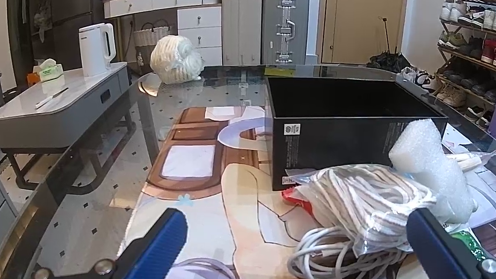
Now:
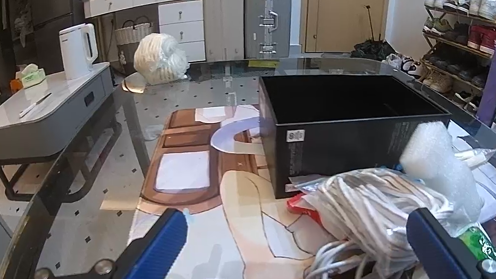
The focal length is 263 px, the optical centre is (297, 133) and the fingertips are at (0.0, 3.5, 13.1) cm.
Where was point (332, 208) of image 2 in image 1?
[321, 197]
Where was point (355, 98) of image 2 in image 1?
[357, 102]
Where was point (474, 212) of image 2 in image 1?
[464, 211]
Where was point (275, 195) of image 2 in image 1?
[272, 187]
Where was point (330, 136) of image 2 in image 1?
[326, 131]
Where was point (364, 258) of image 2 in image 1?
[346, 245]
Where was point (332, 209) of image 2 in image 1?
[321, 198]
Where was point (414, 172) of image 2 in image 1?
[401, 166]
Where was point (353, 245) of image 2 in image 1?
[337, 230]
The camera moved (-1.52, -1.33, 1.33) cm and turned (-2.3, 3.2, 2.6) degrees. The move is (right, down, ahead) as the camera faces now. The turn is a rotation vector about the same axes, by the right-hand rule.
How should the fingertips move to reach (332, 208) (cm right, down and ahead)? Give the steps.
In image 1: (321, 197)
Lens distortion: small
Without the rotation = (321, 197) rotated by (2.3, -3.2, -2.6) degrees = (309, 185)
Parallax in x = 309 − 332 = -23 px
Pixels from centre = 309 − 297 = 12 px
Depth = (focal length × move right − pixels from centre × move ahead) ÷ parallax = (263 × (-1.52) − 12 × 1.33) ÷ (-23) = (-399.76 − 15.96) ÷ (-23) = -415.72 ÷ (-23) = 18.1 cm
Right of the camera ≈ 2.5 cm
Down from the camera ≈ 5.3 cm
Offset = (right, down, depth) − fingertips = (2.5, 5.3, 18.1) − (0.0, 3.5, 13.1) = (2.5, 1.8, 5.0) cm
Would closing now pinch that exact spot? no
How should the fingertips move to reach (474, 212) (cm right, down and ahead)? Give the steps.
In image 1: (464, 211)
Lens distortion: too large to triangulate
Depth by eye ≈ 16.4 cm
Right of the camera ≈ 13.8 cm
Down from the camera ≈ 6.1 cm
Offset = (right, down, depth) − fingertips = (13.8, 6.1, 16.4) − (0.0, 3.5, 13.1) = (13.8, 2.6, 3.3) cm
Would closing now pinch that exact spot? no
